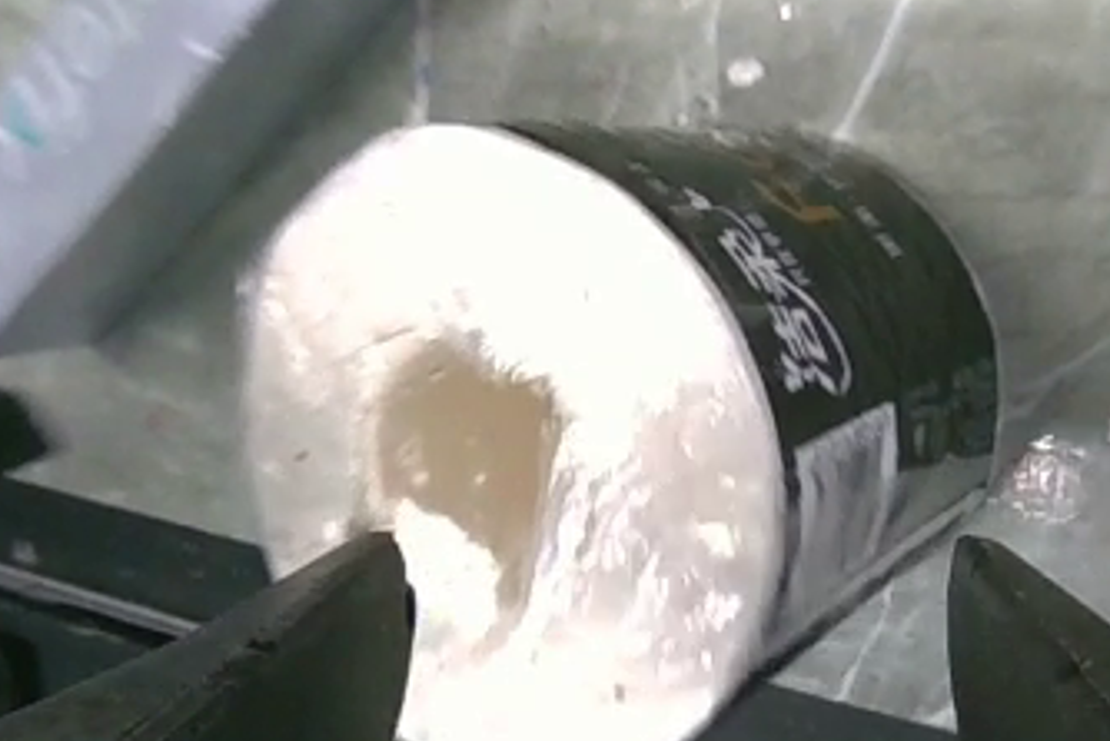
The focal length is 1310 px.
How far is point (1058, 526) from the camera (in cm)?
26.1
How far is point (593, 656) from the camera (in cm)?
18.5
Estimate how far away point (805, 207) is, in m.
0.212
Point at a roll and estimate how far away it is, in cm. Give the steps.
Location: (653, 387)
Edge pixels: (382, 136), (801, 639)
Size in the image = √((801 - 382)² + (639 - 136)²) = 655 px
Physical size ≈ 9.4 cm
Depth = focal length × physical size / size in the image = 1310 × 9.4 / 655 = 18.8 cm
